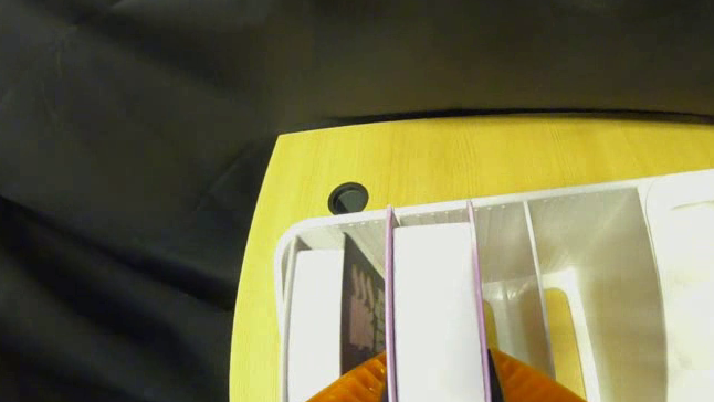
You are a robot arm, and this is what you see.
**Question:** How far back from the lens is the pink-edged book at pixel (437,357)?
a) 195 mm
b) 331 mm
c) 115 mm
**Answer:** c

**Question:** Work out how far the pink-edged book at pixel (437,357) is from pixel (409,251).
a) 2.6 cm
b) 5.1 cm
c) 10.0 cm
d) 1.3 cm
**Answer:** b

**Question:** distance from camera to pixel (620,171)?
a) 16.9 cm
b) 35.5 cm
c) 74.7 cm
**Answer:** b

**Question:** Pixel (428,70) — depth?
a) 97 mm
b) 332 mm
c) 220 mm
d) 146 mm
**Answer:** b

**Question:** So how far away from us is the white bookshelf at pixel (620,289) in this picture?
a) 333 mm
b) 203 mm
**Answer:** b

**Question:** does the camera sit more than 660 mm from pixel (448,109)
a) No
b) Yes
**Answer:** a

